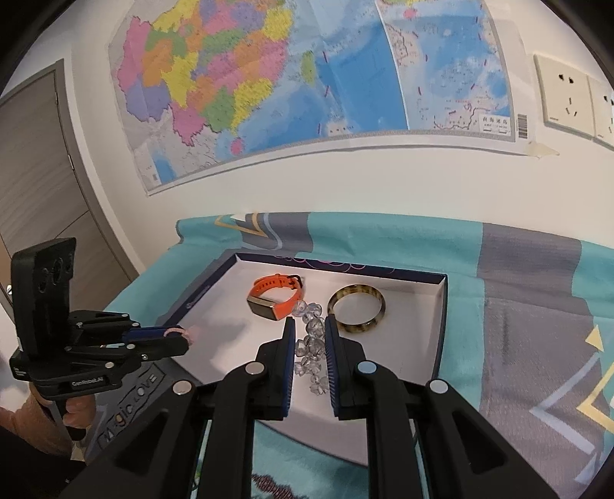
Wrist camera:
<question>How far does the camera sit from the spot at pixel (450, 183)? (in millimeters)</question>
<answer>237mm</answer>
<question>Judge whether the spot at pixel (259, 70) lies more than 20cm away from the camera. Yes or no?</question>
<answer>Yes</answer>
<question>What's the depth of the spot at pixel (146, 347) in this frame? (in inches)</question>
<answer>5.6in</answer>
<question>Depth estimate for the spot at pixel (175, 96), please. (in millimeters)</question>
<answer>334mm</answer>
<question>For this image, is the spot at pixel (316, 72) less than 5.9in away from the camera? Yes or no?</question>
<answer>No</answer>
